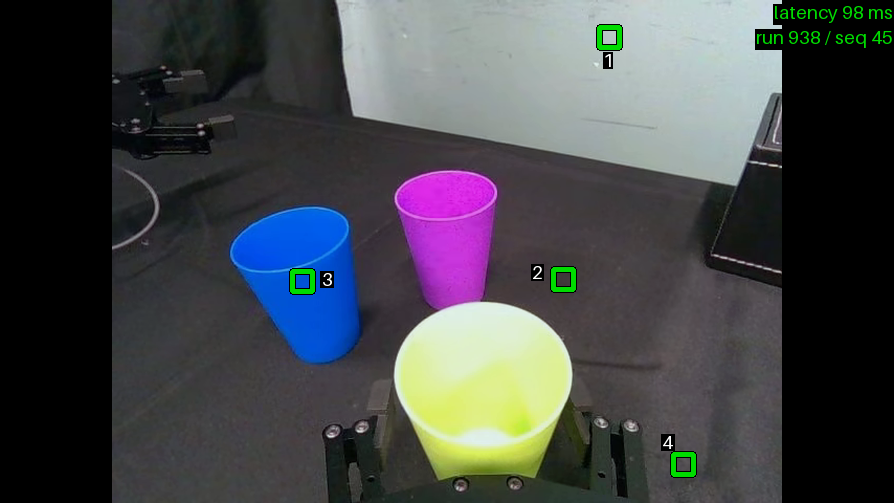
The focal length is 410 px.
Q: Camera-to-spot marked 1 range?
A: 24.6 inches
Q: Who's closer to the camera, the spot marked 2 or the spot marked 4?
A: The spot marked 4
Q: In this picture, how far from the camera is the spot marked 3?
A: 8.3 inches
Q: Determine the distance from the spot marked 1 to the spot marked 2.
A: 19.7 inches
